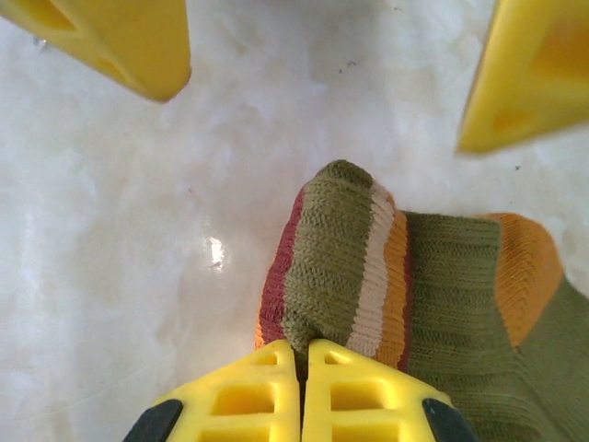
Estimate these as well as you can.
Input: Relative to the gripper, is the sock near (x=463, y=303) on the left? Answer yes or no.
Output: No
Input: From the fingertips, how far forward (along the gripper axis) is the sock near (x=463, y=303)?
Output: 2 cm
